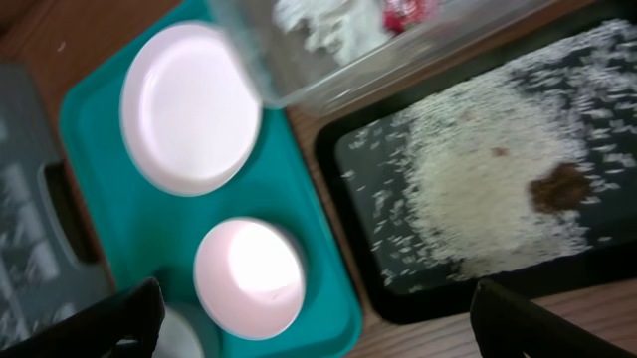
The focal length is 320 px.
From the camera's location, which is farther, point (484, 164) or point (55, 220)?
point (55, 220)

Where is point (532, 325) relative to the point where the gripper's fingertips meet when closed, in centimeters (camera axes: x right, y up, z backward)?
(4.7, 0.3, 2.6)

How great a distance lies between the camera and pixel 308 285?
1.123 ft

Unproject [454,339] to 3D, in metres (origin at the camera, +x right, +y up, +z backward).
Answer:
(0.129, -0.151, -0.298)

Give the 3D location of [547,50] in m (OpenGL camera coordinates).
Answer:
(0.185, 0.102, -0.255)

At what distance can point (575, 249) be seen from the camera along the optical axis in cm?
25.9

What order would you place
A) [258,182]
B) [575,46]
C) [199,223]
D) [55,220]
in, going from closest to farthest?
[575,46], [258,182], [199,223], [55,220]

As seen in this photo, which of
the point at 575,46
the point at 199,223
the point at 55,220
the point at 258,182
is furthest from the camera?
the point at 55,220

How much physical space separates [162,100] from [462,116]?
0.326 metres

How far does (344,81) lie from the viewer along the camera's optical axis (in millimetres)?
252

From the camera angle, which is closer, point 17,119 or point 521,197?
point 521,197

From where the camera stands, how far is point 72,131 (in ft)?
1.424

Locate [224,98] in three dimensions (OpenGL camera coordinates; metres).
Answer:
(-0.099, 0.086, -0.352)

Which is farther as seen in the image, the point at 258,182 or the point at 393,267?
the point at 258,182

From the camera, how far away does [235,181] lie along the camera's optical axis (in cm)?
36.2

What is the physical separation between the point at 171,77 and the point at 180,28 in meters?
0.056

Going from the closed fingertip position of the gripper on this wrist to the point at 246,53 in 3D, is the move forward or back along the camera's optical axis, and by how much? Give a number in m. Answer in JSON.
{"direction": "forward", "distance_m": 0.144}

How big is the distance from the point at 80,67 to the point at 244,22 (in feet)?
0.940

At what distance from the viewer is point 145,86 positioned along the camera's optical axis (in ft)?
1.242

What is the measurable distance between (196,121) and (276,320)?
23.5 centimetres

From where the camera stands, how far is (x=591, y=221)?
0.834ft

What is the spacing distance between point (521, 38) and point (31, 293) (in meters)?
0.566

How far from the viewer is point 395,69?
0.952 feet

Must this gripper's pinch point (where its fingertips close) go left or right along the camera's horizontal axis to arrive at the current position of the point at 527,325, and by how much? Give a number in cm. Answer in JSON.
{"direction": "right", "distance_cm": 4.7}

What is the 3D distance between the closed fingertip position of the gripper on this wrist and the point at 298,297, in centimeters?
24.5

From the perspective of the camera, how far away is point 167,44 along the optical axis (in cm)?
36.0

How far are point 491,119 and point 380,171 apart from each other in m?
0.103
